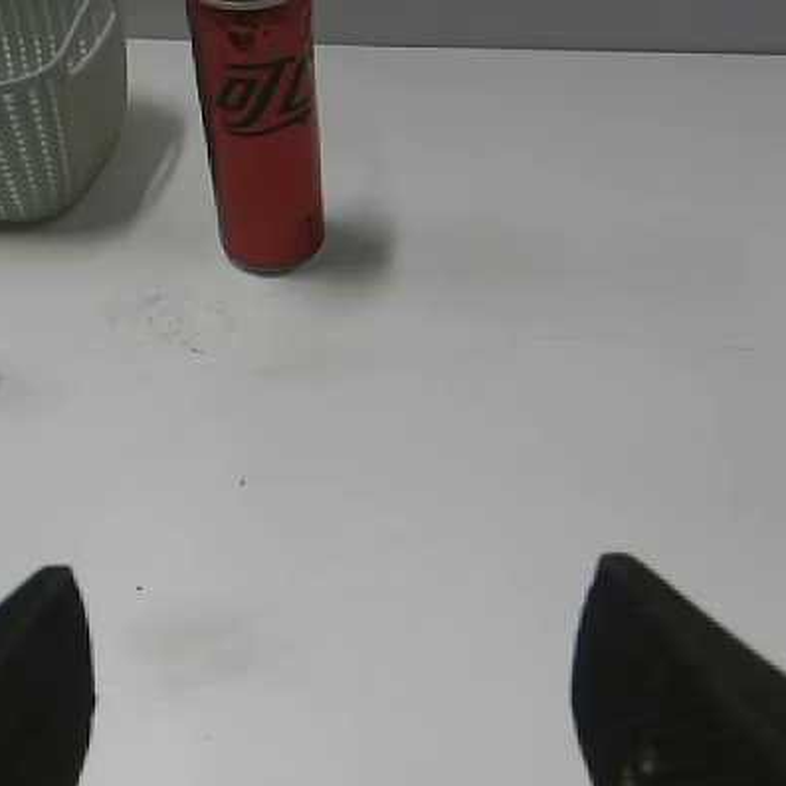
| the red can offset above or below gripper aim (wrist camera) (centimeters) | up: 1.6 |
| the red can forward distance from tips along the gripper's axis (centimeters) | 38.3 |
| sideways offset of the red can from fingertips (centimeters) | left: 3.2 |
